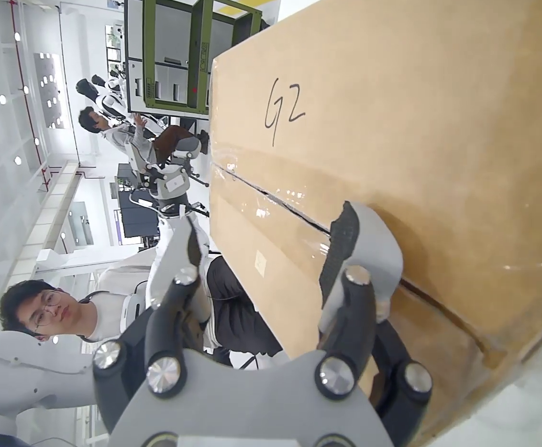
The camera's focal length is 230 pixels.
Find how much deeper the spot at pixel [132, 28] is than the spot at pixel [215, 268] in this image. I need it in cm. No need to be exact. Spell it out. thirty-four centimetres
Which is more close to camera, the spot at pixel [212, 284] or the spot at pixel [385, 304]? the spot at pixel [385, 304]
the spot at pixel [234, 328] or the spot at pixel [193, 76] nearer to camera the spot at pixel [234, 328]
